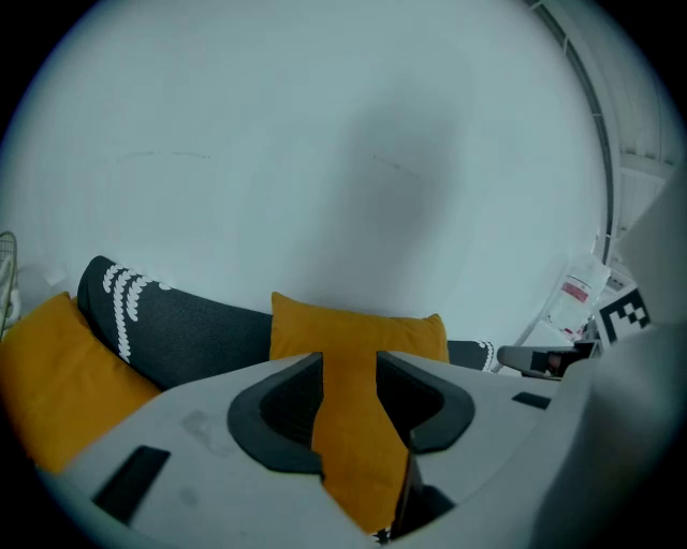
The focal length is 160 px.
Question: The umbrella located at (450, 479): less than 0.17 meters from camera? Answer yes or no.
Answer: No umbrella in view

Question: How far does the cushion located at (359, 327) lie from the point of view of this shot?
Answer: 0.264 meters

